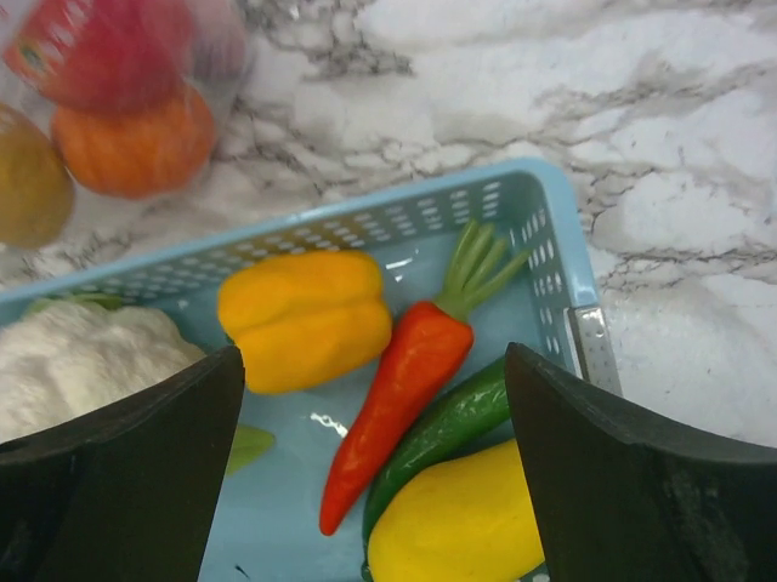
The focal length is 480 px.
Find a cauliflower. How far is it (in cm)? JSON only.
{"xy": [74, 358], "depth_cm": 21.0}
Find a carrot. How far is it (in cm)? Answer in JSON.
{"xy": [432, 338], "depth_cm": 24.3}
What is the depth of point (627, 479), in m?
0.072
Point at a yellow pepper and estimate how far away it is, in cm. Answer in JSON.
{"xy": [306, 315], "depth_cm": 22.5}
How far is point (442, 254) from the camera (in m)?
0.279
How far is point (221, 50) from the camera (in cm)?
26.4
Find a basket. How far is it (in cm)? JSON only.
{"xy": [265, 536], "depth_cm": 29.2}
